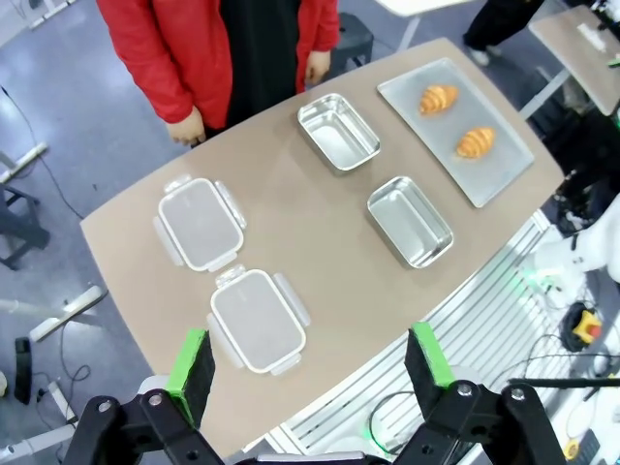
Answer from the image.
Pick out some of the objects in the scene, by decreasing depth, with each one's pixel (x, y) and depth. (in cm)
- dark gray stool: [356, 43], 149.6 cm
- dark gray stool: [26, 228], 130.7 cm
- croissant: [435, 99], 82.6 cm
- gray metal tray: [480, 180], 81.6 cm
- rectangular metal container: [342, 138], 80.2 cm
- croissant: [478, 141], 79.8 cm
- rectangular metal container: [407, 221], 75.7 cm
- clear plastic container lid: [201, 217], 70.9 cm
- clear plastic container lid: [263, 322], 66.8 cm

